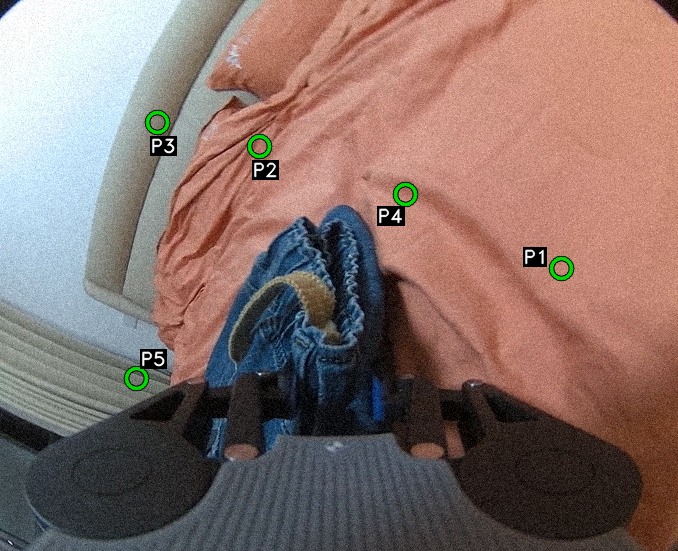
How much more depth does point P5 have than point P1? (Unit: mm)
1437
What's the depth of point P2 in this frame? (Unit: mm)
733
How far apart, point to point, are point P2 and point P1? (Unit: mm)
773
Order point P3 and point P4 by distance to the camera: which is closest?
point P4
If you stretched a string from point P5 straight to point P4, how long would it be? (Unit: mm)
1909
